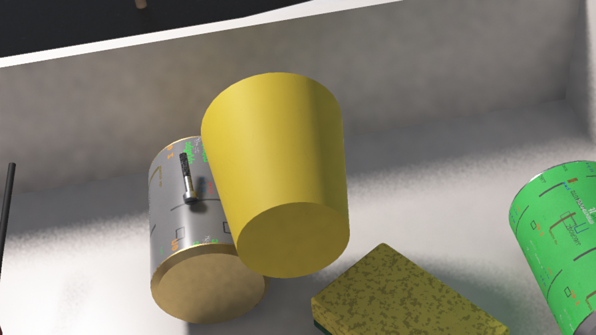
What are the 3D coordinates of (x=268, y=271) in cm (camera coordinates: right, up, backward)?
(-1.7, -5.9, -46.4)

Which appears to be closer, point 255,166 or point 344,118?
point 255,166

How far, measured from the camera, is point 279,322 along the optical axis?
52.6cm

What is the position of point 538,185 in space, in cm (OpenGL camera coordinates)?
(14.8, -1.1, -50.2)

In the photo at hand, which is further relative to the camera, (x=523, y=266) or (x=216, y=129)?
(x=523, y=266)

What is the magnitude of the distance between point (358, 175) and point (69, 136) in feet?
0.721

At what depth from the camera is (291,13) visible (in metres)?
0.580

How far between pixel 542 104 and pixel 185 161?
12.13 inches

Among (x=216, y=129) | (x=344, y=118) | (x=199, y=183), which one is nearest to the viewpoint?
(x=216, y=129)

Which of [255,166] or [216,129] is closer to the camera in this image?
[255,166]

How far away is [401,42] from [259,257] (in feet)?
0.747

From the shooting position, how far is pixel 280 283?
1.805 ft

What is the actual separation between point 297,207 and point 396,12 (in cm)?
21.5

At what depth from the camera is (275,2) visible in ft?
7.086

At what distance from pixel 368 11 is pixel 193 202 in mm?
191

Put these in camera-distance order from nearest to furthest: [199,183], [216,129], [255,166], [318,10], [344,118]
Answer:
[255,166] < [216,129] < [199,183] < [318,10] < [344,118]

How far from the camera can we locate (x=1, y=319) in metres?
0.551

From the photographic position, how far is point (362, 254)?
562mm

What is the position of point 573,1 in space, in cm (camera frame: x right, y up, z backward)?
(20.3, 12.2, -60.1)

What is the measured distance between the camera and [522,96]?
65.5cm

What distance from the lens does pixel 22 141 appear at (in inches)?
24.03

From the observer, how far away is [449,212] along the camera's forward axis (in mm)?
583

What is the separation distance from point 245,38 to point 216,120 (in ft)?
0.381
